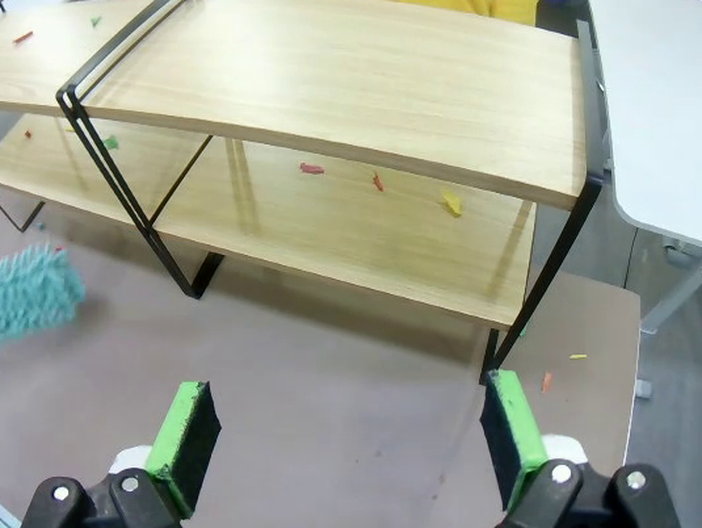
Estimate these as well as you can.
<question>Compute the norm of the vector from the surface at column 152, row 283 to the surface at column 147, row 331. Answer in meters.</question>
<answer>0.079 m</answer>
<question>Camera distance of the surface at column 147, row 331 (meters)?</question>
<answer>0.613 m</answer>
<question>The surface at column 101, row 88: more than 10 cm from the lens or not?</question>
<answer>yep</answer>
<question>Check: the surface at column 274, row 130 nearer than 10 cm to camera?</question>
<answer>nope</answer>
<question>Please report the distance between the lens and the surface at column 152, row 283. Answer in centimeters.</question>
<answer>65.4 cm</answer>
